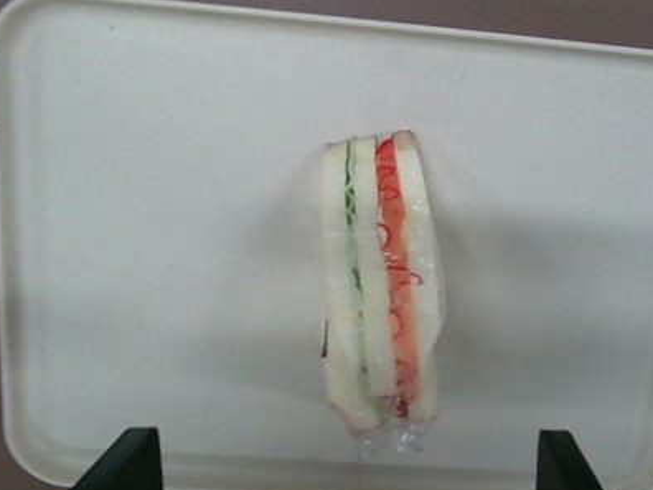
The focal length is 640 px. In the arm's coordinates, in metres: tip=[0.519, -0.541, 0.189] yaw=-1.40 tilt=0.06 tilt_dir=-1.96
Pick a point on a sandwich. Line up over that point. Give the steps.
Sandwich: at (381, 291)
Where the gripper would land: (358, 301)
Gap right in the image ~ 0.011 m
Gap up in the image ~ 0.004 m
Image right, in the arm's axes = (cos(yaw), sin(yaw)) = (cos(-1.40), sin(-1.40)) = (0.170, -0.985)
Image up, in the arm's axes = (-sin(yaw), cos(yaw)) = (0.985, 0.170)
Move = gap right * image right + gap up * image up = 0.011 * (0.170, -0.985) + 0.004 * (0.985, 0.170) = (0.006, -0.010) m
Goal = tip + move = (0.519, -0.541) + (0.006, -0.010) = (0.525, -0.551) m
Length of the move = sqrt(0.006**2 + (-0.010)**2) = 0.012 m
Lined up before moving (within 0.02 m)? 0.012 < 0.02, so yes
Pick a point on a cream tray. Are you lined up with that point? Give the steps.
Cream tray: at (152, 241)
Where the gripper would land: (358, 301)
Gap right in the image ~ -0.109 m
Gap up in the image ~ 0.014 m
Image right, in the arm's axes = (cos(yaw), sin(yaw)) = (cos(-1.40), sin(-1.40)) = (0.170, -0.985)
Image up, in the arm's axes = (-sin(yaw), cos(yaw)) = (0.985, 0.170)
Move = gap right * image right + gap up * image up = -0.109 * (0.170, -0.985) + 0.014 * (0.985, 0.170) = (-0.005, 0.110) m
Goal = tip + move = (0.519, -0.541) + (-0.005, 0.110) = (0.514, -0.431) m
Length of the move = sqrt((-0.005)**2 + 0.110**2) = 0.110 m
Lined up (within 0.02 m)? 0.110 >= 0.02, so no
